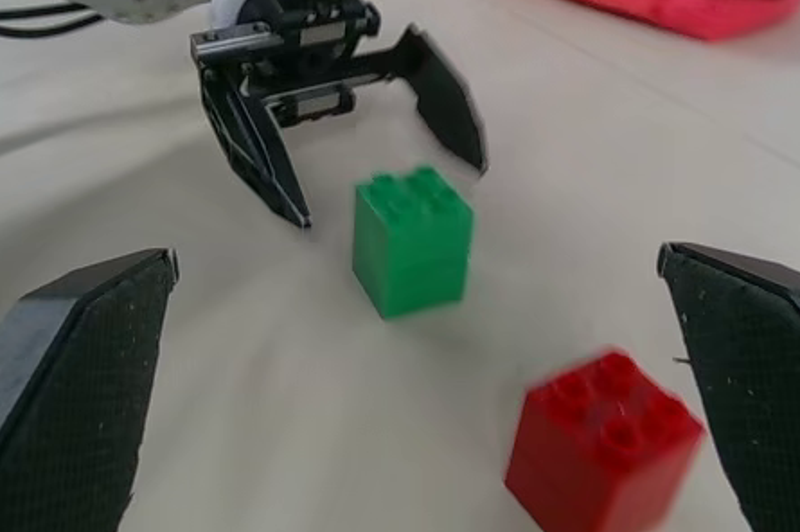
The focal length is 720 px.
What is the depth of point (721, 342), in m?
0.087
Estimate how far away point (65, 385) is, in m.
0.068
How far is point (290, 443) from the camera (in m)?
0.194
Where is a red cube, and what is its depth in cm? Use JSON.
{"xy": [603, 453], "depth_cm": 15.4}
